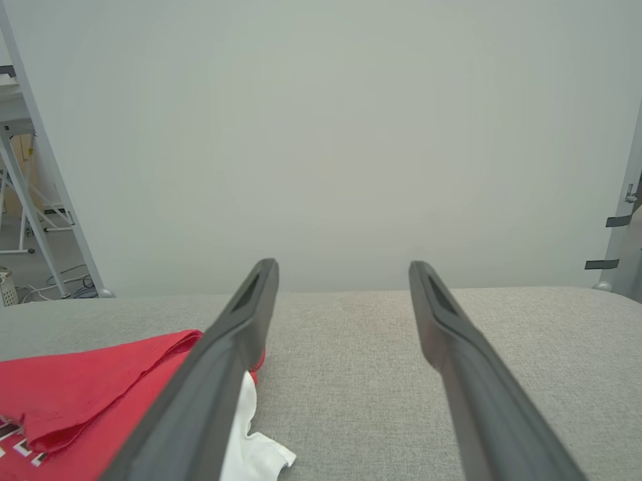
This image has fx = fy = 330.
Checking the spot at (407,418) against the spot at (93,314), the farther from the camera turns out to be the spot at (93,314).
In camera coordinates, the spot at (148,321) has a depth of 18.0 inches.
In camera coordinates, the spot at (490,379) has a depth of 2.6 inches.
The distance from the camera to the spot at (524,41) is 20.0 inches.
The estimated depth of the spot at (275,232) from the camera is 28.3 inches.
